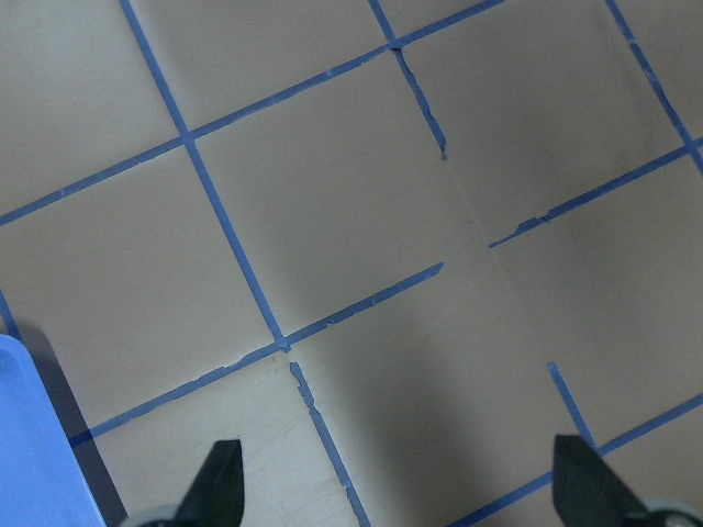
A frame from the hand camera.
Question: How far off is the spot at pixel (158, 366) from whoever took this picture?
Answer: 20.4 inches

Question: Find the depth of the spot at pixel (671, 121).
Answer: 21.9 inches

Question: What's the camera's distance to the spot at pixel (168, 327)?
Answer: 20.6 inches

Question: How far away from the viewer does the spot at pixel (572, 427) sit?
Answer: 20.7 inches

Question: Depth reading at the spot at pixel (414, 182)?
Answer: 21.4 inches

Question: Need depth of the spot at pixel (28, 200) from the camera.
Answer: 20.8 inches

